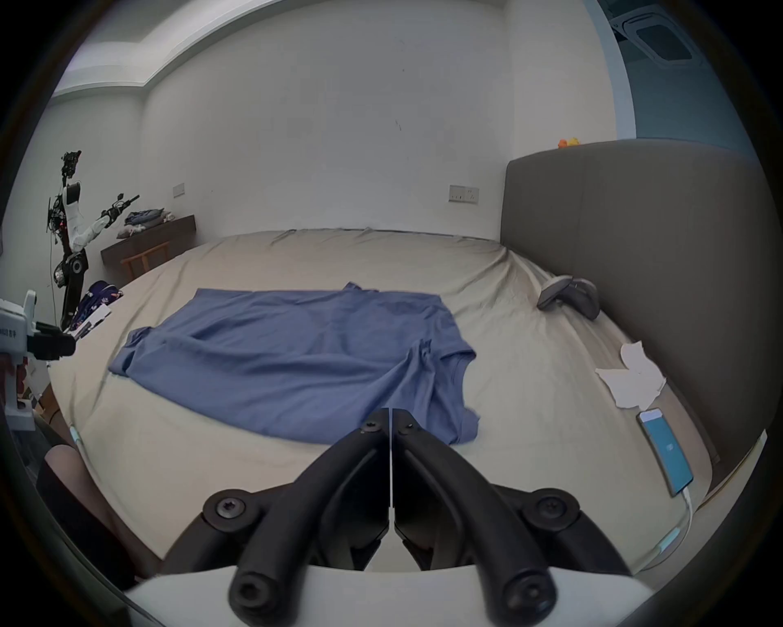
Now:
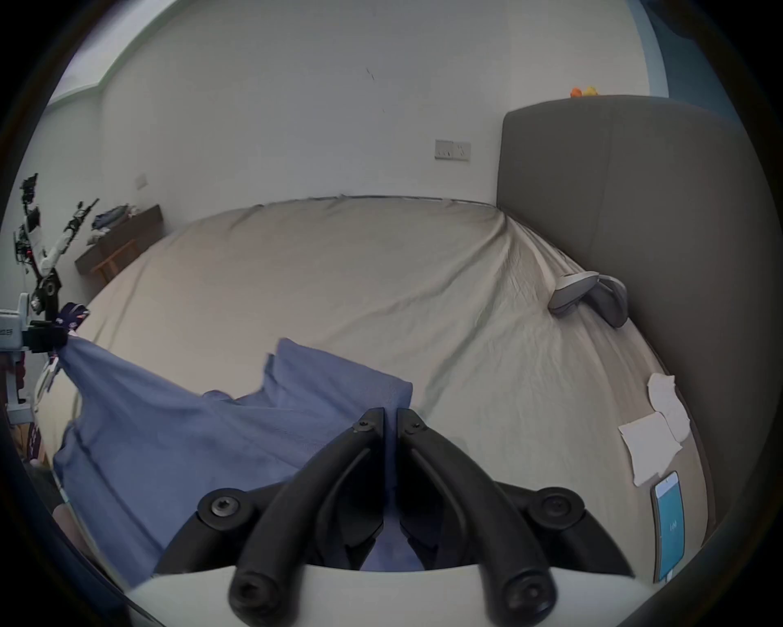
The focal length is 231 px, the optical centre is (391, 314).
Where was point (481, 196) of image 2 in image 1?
[488, 234]
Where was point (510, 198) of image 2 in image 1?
[511, 233]
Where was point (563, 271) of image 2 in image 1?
[547, 280]
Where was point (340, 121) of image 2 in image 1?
[370, 164]
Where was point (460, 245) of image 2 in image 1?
[469, 267]
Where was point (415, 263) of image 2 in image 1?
[437, 276]
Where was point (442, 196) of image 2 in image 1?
[453, 234]
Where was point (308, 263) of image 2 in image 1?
[353, 272]
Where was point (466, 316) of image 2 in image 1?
[476, 305]
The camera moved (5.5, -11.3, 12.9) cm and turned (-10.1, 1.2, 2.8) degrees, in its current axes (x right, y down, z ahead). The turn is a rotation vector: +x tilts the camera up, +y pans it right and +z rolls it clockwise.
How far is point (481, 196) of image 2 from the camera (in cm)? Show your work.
Same point in image 1: (488, 234)
Lens distortion: too large to triangulate
Depth ≈ 103.5 cm
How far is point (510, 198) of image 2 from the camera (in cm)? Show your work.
Same point in image 1: (511, 233)
Lens distortion: too large to triangulate
Depth ≈ 84.3 cm
